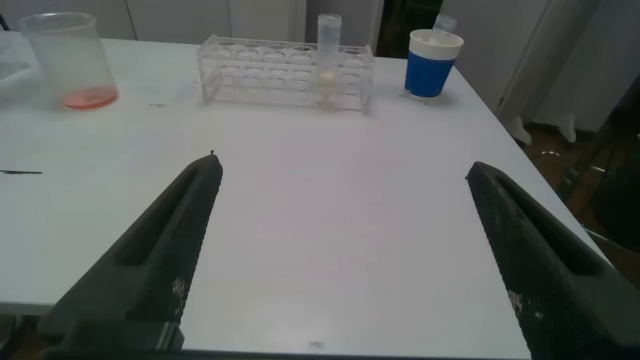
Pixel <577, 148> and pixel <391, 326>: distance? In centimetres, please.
202.6 centimetres.
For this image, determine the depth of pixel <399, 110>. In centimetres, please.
48.4 centimetres.
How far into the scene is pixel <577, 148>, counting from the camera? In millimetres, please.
1722 millimetres.
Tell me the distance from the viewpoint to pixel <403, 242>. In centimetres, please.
29.2 centimetres.
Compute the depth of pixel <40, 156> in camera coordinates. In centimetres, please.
35.6 centimetres.
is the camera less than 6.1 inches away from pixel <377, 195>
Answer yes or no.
No.
